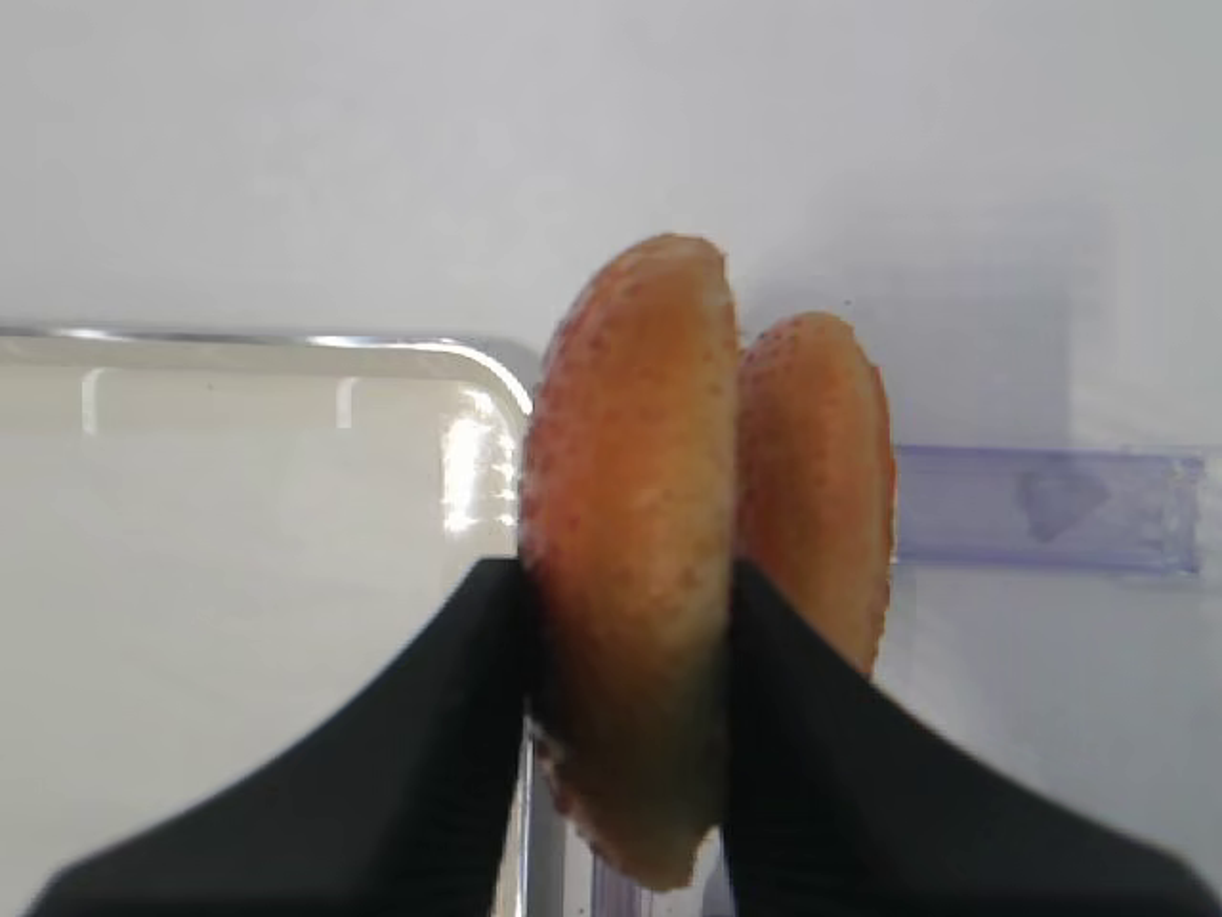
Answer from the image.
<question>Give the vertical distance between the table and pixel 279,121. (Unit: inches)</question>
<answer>0.0 inches</answer>
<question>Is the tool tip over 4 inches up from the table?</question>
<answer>Yes</answer>
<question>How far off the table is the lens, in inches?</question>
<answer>10.7 inches</answer>
